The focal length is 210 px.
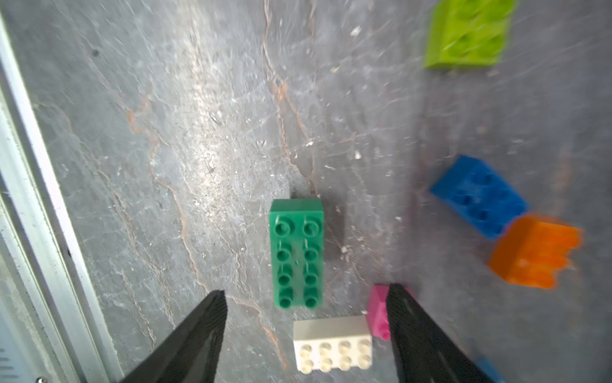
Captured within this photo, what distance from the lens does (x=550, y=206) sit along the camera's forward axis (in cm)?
16.3

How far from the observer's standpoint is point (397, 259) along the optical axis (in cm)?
17.5

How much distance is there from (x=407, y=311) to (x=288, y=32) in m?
0.15

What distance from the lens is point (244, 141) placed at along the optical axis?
0.483 ft

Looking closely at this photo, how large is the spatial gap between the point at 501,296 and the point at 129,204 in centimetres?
31.4

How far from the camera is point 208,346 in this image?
0.08 m

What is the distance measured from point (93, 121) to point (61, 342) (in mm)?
206

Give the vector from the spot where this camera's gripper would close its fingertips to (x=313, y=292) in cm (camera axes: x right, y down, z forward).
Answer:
(0.7, 1.3, 4.1)

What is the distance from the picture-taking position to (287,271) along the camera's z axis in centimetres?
12.9

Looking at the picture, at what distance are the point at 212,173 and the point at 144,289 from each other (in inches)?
4.64

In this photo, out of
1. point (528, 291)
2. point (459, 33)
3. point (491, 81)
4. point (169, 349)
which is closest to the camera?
point (169, 349)

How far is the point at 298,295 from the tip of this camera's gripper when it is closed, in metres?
0.04

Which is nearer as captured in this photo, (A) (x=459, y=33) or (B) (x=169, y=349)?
(B) (x=169, y=349)

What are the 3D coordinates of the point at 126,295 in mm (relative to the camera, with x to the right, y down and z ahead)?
(-150, 89, 184)

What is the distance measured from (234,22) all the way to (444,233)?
0.20m

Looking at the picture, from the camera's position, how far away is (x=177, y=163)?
0.497 feet

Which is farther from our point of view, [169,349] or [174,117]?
[174,117]

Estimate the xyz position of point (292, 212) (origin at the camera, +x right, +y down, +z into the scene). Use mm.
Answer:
(-5, 14, 121)

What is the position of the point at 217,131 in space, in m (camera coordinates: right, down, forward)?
(-0.057, -0.034, 0.145)

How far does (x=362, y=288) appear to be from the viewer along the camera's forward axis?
18.3 centimetres

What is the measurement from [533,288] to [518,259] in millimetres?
57

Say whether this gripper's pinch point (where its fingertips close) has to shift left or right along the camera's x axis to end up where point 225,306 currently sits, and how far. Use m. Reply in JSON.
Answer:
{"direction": "left", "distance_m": 0.037}

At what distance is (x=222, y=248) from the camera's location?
0.561 ft

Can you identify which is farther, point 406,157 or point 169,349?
point 406,157

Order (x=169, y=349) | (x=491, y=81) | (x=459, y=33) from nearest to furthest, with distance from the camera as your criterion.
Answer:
(x=169, y=349) < (x=459, y=33) < (x=491, y=81)

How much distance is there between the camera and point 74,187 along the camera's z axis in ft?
0.51

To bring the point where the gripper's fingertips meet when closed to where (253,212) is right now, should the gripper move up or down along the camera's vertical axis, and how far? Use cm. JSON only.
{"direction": "up", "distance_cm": 3.2}
